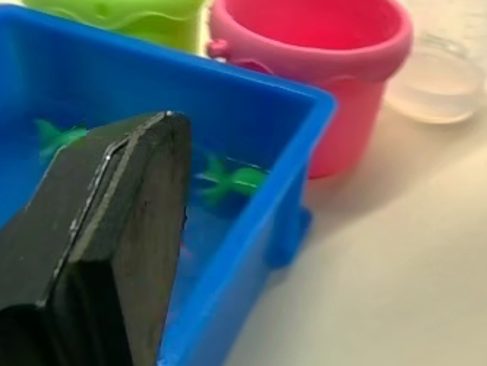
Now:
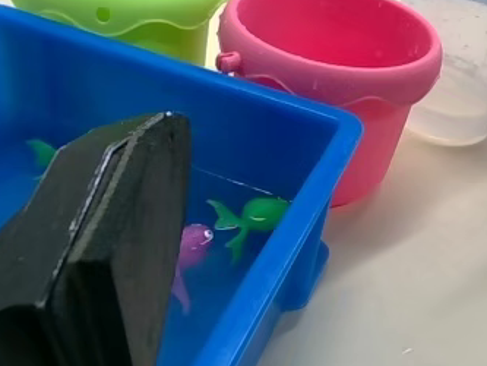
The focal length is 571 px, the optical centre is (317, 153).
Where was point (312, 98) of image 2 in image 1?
[293, 80]
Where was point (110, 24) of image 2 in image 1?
[109, 18]
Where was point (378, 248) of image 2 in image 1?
[359, 214]
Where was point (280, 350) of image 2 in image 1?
[269, 305]
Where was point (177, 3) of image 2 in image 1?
out of view
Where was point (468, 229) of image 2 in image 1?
[445, 195]
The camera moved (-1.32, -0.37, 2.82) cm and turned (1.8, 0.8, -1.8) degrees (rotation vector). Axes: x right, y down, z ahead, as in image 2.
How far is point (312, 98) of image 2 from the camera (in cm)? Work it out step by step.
In image 1: (293, 80)
Lens distortion: small
Without the rotation = (293, 80) rotated by (-1.8, -0.8, 1.8) degrees = (287, 97)
Disparity in x = 287 − 312 = -25 px
Pixels from centre = 287 − 317 = -30 px
Depth = (focal length × move right − pixels from centre × move ahead) / disparity = (571 × (-1.32) − (-30) × 2.82) / (-25) = (-753.72 − (-84.6)) / (-25) = -669.12 / (-25) = 26.8 cm
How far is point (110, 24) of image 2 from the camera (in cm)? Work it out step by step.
In image 1: (109, 18)
Lens distortion: small
Without the rotation = (109, 18) rotated by (-1.8, -0.8, 1.8) degrees = (106, 30)
Disparity in y = 30 − 24 = 6 px, too small to triangulate
Estimated depth ≈ 28.0 cm
